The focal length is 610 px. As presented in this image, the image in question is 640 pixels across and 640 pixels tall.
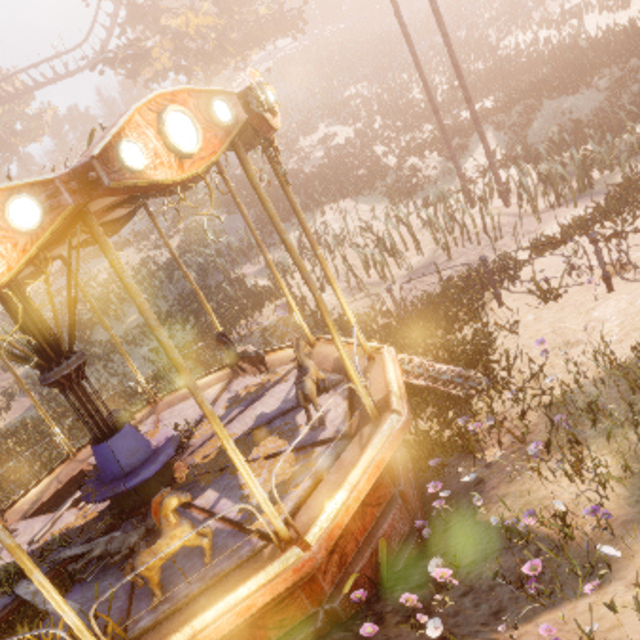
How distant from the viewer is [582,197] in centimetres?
1581

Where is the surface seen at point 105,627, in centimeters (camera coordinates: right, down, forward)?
(-214, 307, 544)

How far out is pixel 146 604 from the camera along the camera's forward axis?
5.55 metres

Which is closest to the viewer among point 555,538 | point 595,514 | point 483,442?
point 595,514

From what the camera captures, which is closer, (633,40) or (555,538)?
(555,538)

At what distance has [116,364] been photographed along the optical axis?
19.5 meters

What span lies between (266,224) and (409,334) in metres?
16.2

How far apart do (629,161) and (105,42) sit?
135ft

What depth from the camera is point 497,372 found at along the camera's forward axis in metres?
9.66

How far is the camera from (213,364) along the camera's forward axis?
16173 millimetres

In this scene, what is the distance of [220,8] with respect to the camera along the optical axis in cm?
3136

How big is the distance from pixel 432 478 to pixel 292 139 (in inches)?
1394

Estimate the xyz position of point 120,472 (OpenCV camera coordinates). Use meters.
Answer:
(-2.72, 2.07, 7.74)

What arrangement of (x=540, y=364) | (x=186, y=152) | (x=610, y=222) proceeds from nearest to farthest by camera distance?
(x=186, y=152) < (x=540, y=364) < (x=610, y=222)

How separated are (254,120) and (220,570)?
4.32m

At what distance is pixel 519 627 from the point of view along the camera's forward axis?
5352 millimetres

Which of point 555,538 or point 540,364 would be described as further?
point 540,364

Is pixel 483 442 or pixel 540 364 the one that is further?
pixel 540 364

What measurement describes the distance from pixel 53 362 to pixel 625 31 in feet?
81.8

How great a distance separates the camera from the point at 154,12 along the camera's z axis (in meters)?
35.8

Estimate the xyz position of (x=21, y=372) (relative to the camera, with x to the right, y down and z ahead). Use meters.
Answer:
(-12.64, 2.19, 24.21)

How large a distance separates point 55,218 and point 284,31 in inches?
1373

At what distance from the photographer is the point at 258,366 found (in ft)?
33.1
